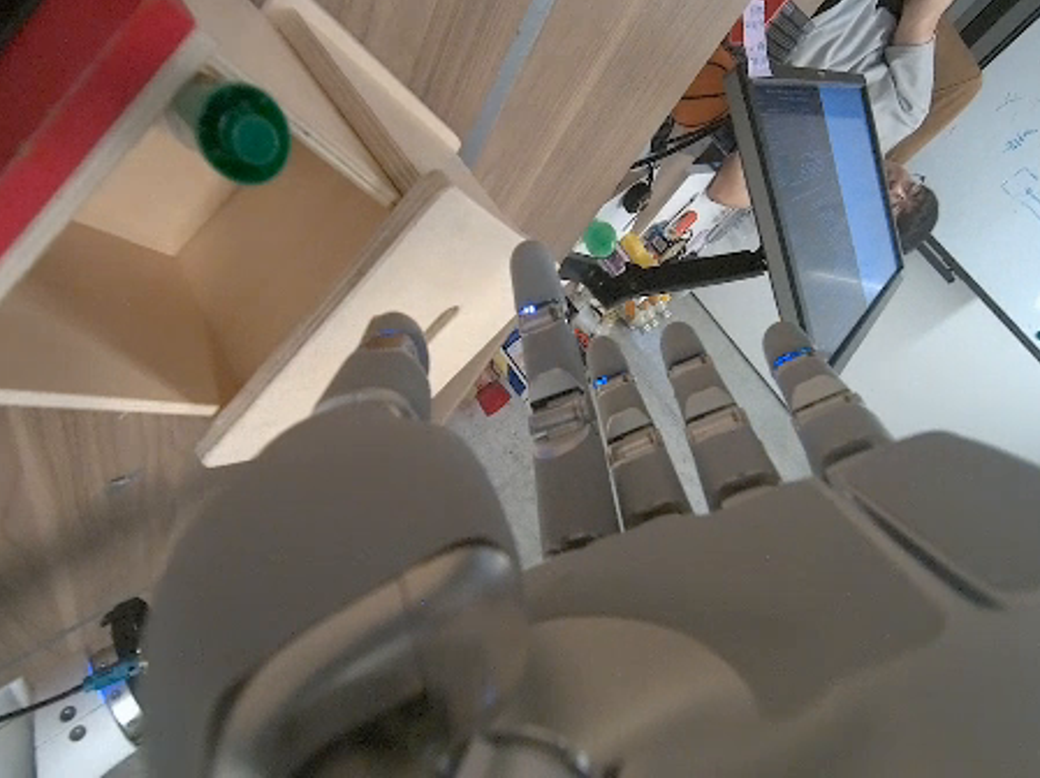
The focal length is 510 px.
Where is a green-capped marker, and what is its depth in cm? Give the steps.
Location: (230, 114)
Endpoints: (204, 155), (265, 95)
Span in pixels = √((265 - 204)² + (155 - 95)²) = 86 px
Physical span ≈ 1.7 cm
Depth = focal length × physical span / span in pixels = 510 × 1.7 / 86 = 10.1 cm
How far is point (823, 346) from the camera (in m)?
0.638
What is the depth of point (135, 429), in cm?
34.7
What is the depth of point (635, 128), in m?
0.499
